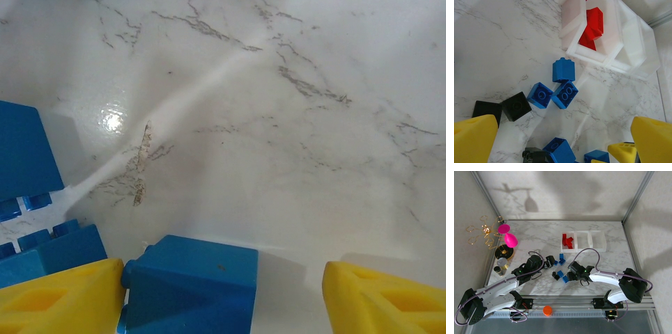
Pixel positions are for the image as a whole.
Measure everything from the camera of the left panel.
Give me the side offset to the blue brick at 191,279, measured from the fingertips. Measure in cm. No need to be exact. Format: JSON Use signs: + is left.

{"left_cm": 1}

